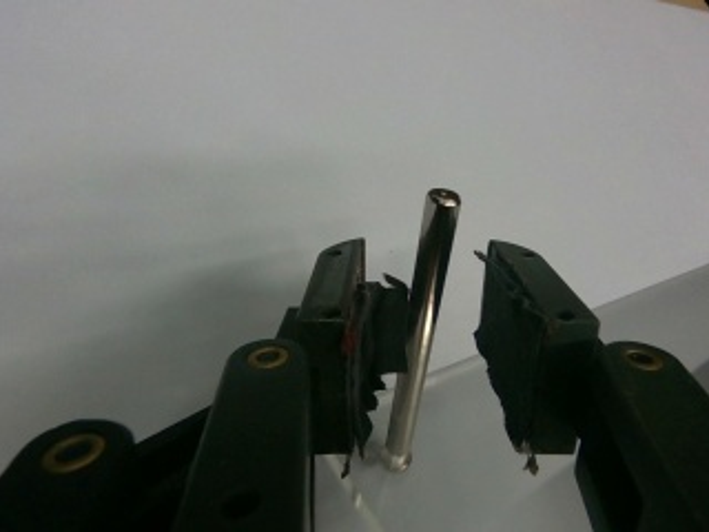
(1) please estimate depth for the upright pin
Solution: 3.5 in
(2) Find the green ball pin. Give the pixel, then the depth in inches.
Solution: green ball pin not found
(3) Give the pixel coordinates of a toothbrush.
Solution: not in this picture
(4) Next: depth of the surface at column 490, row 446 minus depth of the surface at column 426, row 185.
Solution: -1.9 in
